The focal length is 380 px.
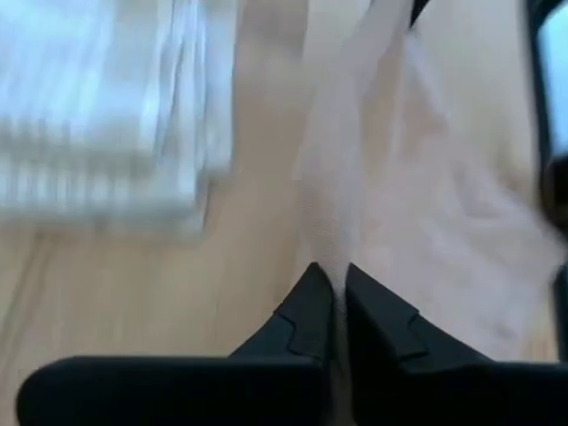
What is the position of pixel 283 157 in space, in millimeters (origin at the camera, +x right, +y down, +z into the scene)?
(0, -33, 232)

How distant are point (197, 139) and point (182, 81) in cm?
3.6

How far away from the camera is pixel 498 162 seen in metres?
0.27

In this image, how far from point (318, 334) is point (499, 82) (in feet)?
1.00

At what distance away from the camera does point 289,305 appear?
7.7cm

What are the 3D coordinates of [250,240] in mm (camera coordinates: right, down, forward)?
(-19, 16, 214)

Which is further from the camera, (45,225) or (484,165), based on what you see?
(484,165)

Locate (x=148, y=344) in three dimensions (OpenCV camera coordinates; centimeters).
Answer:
(-6.7, 6.5, 18.7)

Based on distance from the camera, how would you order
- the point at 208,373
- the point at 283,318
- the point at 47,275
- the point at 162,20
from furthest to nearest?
1. the point at 162,20
2. the point at 47,275
3. the point at 283,318
4. the point at 208,373

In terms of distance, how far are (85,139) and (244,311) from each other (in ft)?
0.40

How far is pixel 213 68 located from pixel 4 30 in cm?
11.2

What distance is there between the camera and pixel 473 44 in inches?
11.73

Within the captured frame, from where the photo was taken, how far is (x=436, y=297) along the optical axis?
23.0 centimetres

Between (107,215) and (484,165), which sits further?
(484,165)

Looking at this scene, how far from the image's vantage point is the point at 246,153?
228 mm

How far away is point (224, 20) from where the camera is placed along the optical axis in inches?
9.68

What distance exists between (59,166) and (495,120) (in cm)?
28.7

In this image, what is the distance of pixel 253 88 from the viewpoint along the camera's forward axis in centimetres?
24.1

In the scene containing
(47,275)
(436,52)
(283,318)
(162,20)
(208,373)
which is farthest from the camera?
(436,52)

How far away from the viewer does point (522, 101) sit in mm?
293

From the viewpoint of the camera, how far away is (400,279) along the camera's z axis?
0.23 meters

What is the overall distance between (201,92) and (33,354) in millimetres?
160

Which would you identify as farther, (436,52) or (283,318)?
(436,52)
